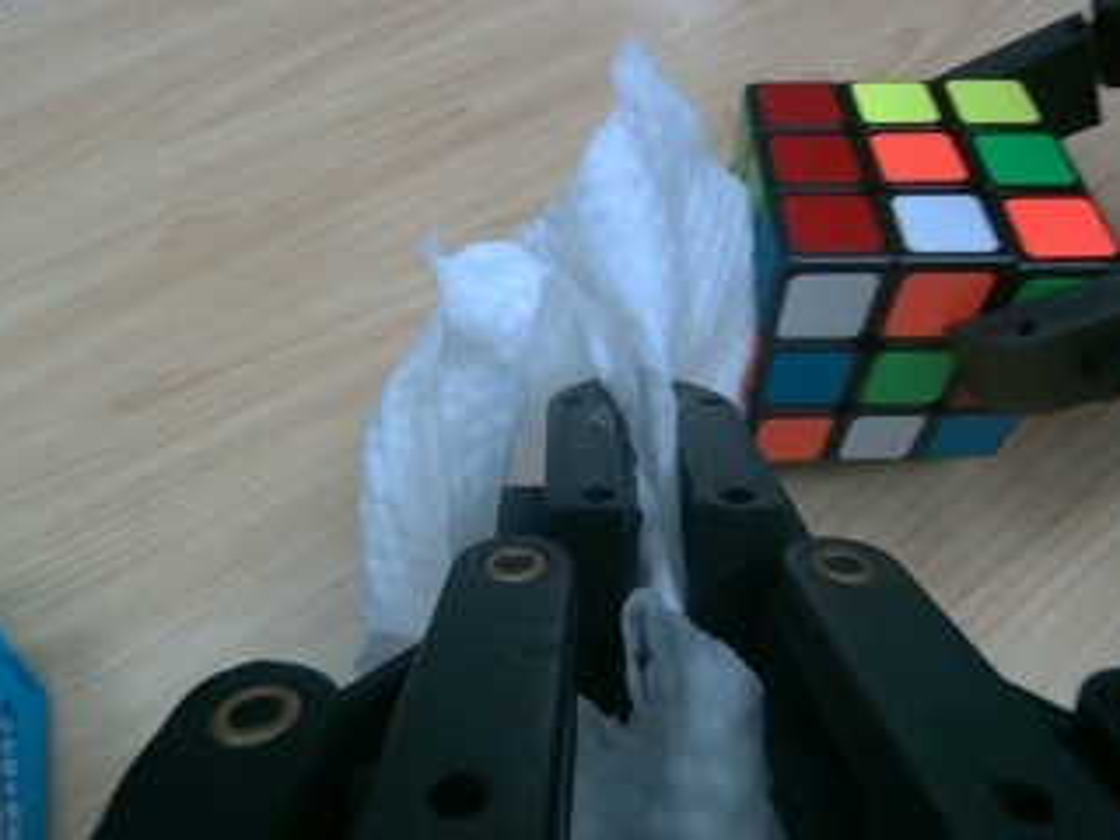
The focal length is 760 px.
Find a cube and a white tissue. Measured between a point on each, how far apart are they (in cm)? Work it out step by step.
Cube: pixel (932, 222), depth ~ 12.5 cm
White tissue: pixel (607, 302), depth ~ 9.8 cm
Offset in the image plane ~ 5.8 cm
Depth offset = 12.5 - 9.8 = 2.7 cm
Distance = sqrt(offset in the image plane**2 + depth offset**2) = sqrt(5.8**2 + 2.7**2) = 6.4 cm
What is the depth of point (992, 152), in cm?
13.6
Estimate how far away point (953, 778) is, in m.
0.046
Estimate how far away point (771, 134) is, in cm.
13.7
